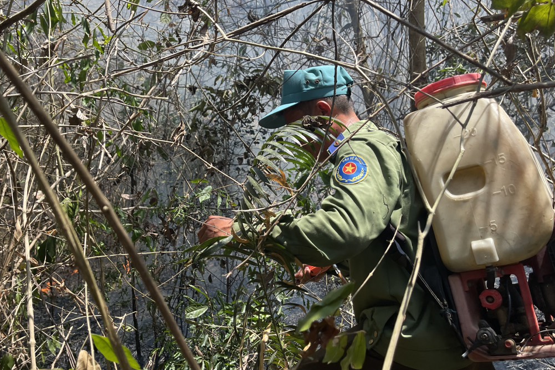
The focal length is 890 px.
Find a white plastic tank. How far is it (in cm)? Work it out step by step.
Location: (480, 179)
Opposite edges: (437, 82), (512, 261)
Apparent size = √((512 − 437)² + (261 − 82)²) = 194 px
Real size ≈ 43.4 cm
Depth = focal length × real size / apparent size = 890 × 43.4 / 194 = 199.1 cm
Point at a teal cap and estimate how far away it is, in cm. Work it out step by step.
Location: (307, 90)
Opposite edges: (258, 120), (344, 69)
Apparent size = √((344 − 258)² + (120 − 69)²) = 100 px
Real size ≈ 27.4 cm
Depth = focal length × real size / apparent size = 890 × 27.4 / 100 = 243.9 cm
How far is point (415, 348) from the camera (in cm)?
213.4
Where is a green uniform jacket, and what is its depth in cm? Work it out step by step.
Location: (366, 252)
Opposite edges: (343, 133), (419, 369)
Apparent size = √((419 − 343)² + (369 − 133)²) = 248 px
Real size ≈ 59.4 cm
Depth = focal length × real size / apparent size = 890 × 59.4 / 248 = 213.2 cm
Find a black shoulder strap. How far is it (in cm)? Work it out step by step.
Location: (425, 271)
Opposite edges: (390, 222), (461, 338)
Apparent size = √((461 − 390)² + (338 − 222)²) = 136 px
Real size ≈ 32.2 cm
Depth = focal length × real size / apparent size = 890 × 32.2 / 136 = 210.7 cm
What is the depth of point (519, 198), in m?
1.956
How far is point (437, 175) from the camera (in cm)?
202.0
